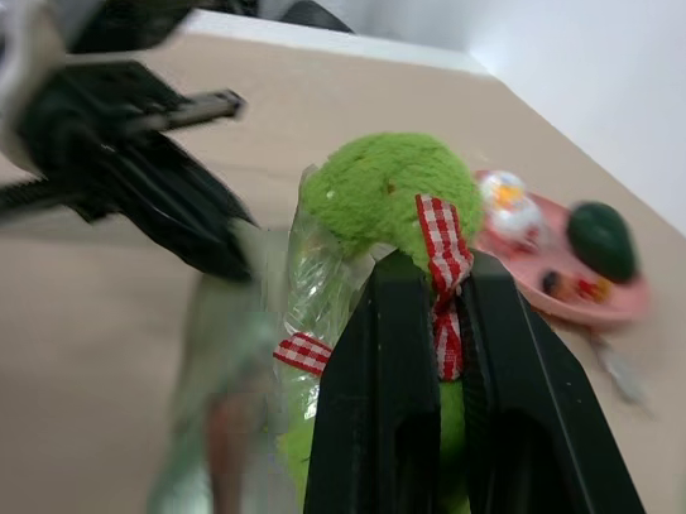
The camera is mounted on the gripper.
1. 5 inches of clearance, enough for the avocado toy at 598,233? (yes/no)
Yes
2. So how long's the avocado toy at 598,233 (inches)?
3.3 inches
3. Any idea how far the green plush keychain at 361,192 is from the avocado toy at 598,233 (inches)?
16.2 inches
